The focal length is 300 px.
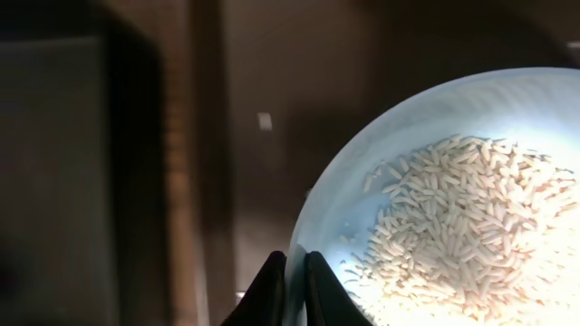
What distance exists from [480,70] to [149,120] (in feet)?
0.464

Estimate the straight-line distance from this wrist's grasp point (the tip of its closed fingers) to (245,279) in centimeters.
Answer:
4.7

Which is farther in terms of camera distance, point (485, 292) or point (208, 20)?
point (208, 20)

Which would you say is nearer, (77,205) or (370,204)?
(370,204)

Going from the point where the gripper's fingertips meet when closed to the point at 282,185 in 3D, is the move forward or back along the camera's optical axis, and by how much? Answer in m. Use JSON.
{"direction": "forward", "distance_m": 0.032}

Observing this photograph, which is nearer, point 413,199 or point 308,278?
point 308,278

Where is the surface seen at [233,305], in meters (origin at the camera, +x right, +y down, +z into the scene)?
(-0.027, 0.065, 0.134)

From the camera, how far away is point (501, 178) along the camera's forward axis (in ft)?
0.325

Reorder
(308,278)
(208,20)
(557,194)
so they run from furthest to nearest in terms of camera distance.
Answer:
(208,20) > (557,194) > (308,278)

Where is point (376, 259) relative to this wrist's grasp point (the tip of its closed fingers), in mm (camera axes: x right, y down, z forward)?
(31, 1, 11)

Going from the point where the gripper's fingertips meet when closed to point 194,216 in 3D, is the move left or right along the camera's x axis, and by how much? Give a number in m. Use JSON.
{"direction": "left", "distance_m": 0.045}

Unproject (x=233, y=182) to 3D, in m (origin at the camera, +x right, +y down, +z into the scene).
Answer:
(-0.026, 0.008, 0.131)

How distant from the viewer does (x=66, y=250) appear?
0.150 meters

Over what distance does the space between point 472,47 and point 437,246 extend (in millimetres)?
76

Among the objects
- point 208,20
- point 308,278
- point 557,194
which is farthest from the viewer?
point 208,20

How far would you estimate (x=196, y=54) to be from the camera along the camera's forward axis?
12.9 cm

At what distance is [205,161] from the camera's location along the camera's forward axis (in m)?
0.133

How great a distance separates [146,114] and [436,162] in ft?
0.410

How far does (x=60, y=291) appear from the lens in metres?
0.153

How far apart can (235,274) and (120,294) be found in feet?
0.209

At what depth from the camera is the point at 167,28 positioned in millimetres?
131

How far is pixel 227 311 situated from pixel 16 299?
12.2cm

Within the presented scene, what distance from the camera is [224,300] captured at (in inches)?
5.31

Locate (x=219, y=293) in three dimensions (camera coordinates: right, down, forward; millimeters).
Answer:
(-33, 60, 135)

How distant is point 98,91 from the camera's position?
0.460 feet

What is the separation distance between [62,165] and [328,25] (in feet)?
0.477

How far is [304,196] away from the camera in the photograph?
126mm
